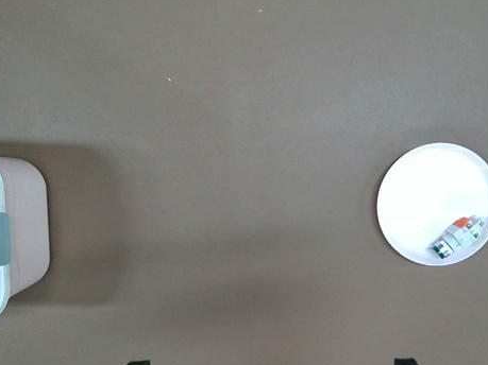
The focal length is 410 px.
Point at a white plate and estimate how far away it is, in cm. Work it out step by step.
Location: (415, 190)
Opposite edges: (439, 143), (439, 265)
Size in the image = 265 - 143 = 122 px
Real size ≈ 18.4 cm
Depth = focal length × real size / size in the image = 410 × 18.4 / 122 = 61.8 cm
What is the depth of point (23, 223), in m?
0.560
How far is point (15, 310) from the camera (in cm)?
66.3
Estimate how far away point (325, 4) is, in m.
0.596
